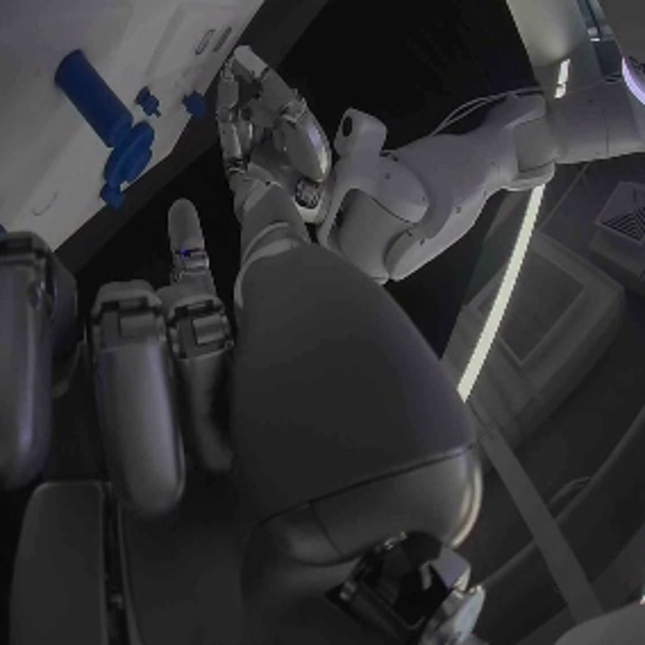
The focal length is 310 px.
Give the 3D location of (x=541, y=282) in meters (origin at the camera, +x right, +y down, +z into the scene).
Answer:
(1.960, -0.196, 2.367)

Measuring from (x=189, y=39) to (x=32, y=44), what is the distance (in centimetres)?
15.7

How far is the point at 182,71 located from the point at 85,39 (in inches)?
6.24

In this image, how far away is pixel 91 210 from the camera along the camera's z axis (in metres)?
0.245

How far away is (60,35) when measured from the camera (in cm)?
6.5

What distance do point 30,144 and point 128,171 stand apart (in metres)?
0.148

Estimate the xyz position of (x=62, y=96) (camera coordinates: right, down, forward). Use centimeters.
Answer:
(-12.2, -8.2, 9.1)

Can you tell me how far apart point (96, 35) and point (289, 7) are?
407mm

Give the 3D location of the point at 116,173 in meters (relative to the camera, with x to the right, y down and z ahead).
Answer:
(-0.186, -0.104, 0.219)

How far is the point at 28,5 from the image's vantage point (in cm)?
4.8

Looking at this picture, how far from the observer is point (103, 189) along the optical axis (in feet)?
0.759

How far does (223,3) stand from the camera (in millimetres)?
179

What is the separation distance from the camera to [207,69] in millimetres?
262

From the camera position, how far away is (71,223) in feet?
0.715

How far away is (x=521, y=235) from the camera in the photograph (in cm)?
196.6

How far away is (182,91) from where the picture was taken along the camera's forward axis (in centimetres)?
25.1

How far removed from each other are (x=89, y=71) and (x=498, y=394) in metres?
2.828

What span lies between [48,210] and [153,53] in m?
0.126
